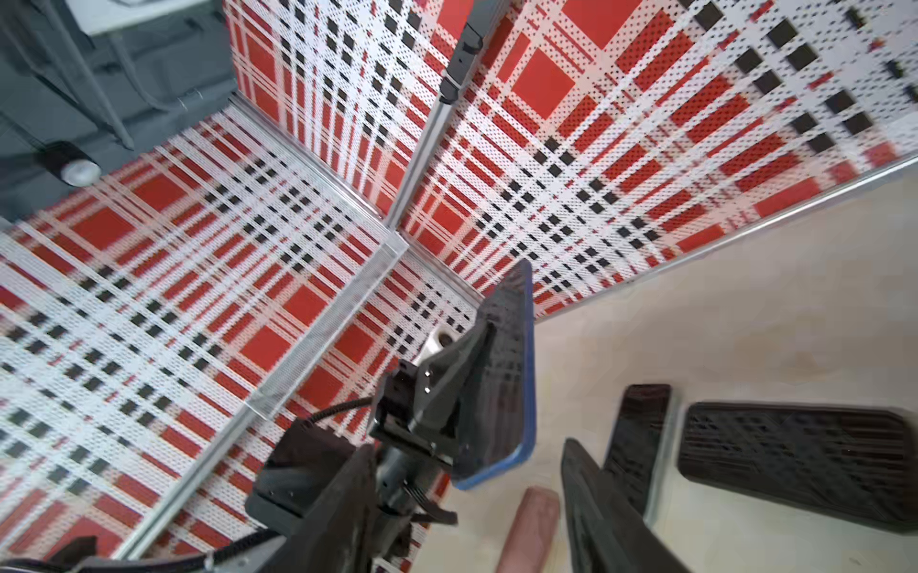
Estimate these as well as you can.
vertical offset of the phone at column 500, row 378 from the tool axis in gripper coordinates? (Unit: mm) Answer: down: 49 mm
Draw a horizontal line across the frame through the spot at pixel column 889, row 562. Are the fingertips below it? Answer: no
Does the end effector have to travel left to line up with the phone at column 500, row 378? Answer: no
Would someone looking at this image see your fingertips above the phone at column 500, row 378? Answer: no
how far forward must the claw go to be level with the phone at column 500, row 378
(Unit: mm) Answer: around 86 mm
